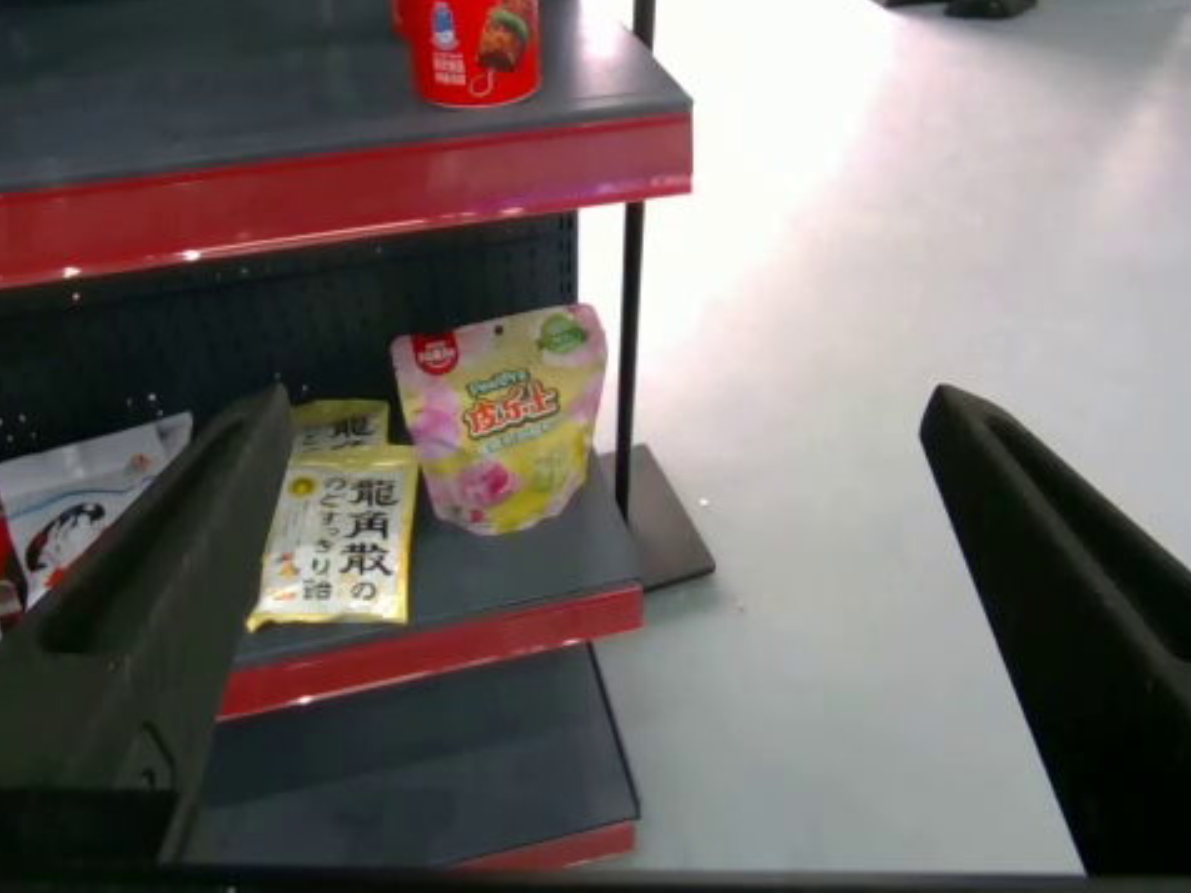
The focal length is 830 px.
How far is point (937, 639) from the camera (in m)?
1.32
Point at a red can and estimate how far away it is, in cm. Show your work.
Location: (469, 28)
Opposite edges: (411, 50), (539, 50)
Span in the image = 539 - 411 = 128 px
Actual span ≈ 6.2 cm
Depth = focal length · actual span / span in the image = 830 · 6.2 / 128 = 40.2 cm
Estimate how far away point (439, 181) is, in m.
0.40
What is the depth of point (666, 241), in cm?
210.1
